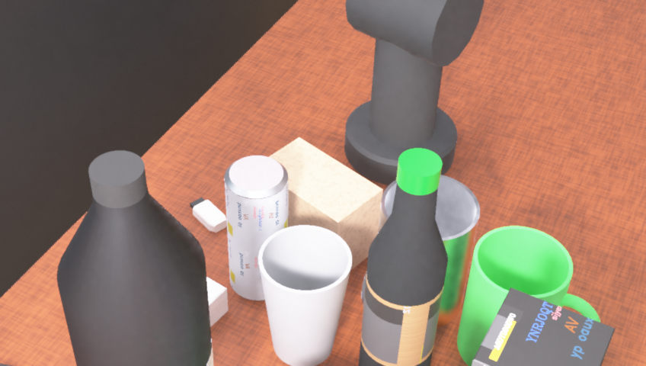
- Kindly provide the distance between the plug at pixel (209, 215) and the cup at pixel (304, 311). Use cm. Answer in JSON.
- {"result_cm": 21.3}
- Kindly provide the distance between the can at pixel (253, 217) and the bottle at pixel (406, 271). Use cm. Answer in JSON.
- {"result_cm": 15.6}
- Kindly provide the distance between pixel (55, 351) and pixel (4, 275). Use cm. Answer in JSON.
- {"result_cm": 47.6}
- Kindly provide the distance between pixel (516, 210) and pixel (18, 175). Use cm. Answer in JSON.
- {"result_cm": 63.3}
- Kindly provide the distance between pixel (310, 271) and pixel (516, 200). Use cm. Answer in JSON.
- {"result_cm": 27.1}
